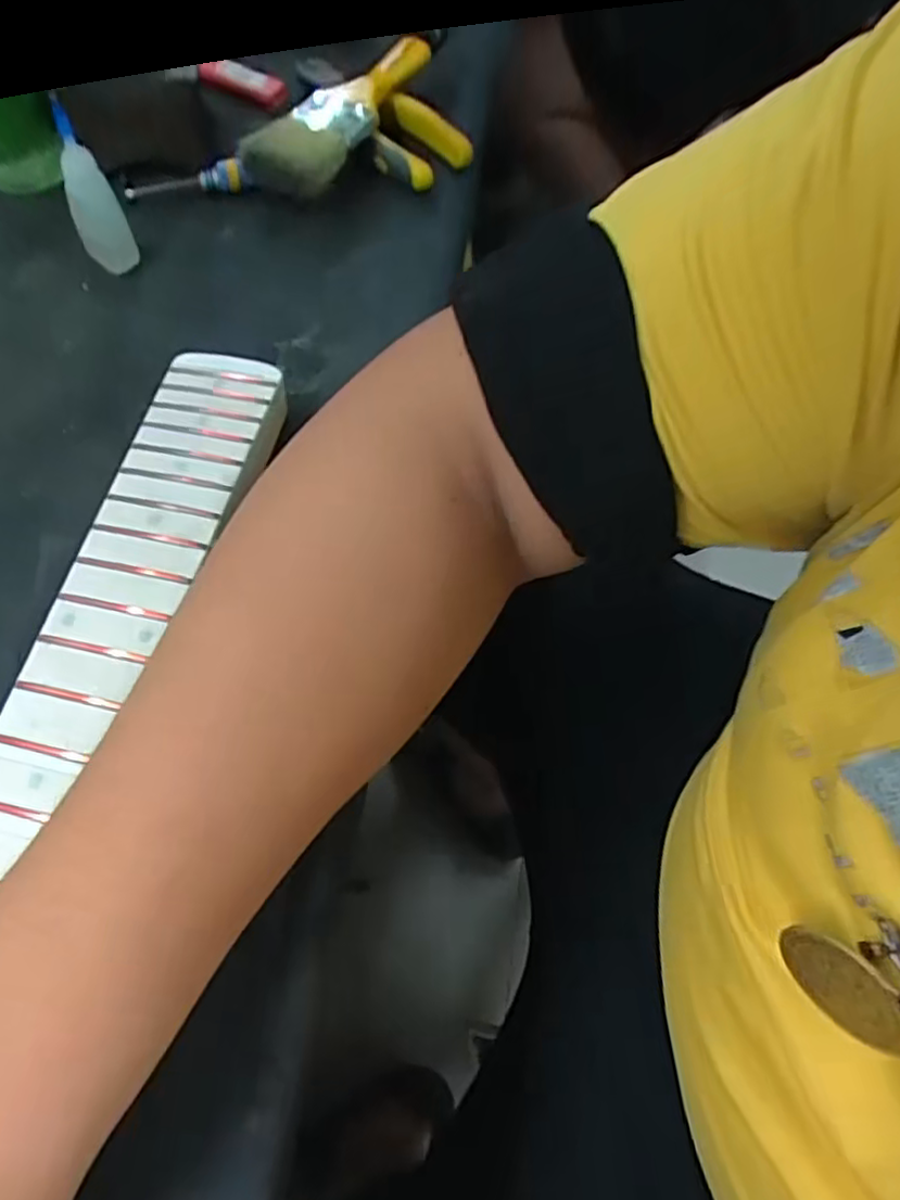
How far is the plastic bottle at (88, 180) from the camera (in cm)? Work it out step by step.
Edges: (51, 94), (123, 275)
True size ≈ 10.8 cm
Apparent size = √((123 − 51)² + (275 − 94)²) = 195 px
Focal length ≈ 700 px
Depth = focal length × true size / apparent size = 700 × 10.8 / 195 = 38.8 cm
